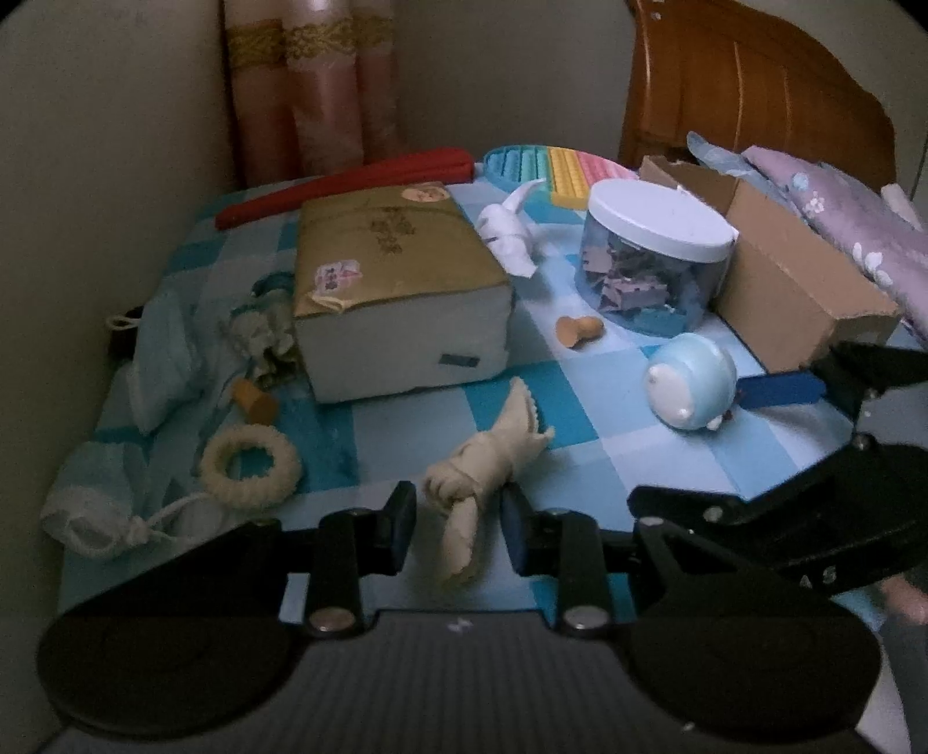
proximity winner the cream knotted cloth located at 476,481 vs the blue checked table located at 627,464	the cream knotted cloth
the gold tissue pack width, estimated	90 millimeters
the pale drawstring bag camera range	186 millimeters
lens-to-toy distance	173 millimeters
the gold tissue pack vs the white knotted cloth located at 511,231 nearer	the gold tissue pack
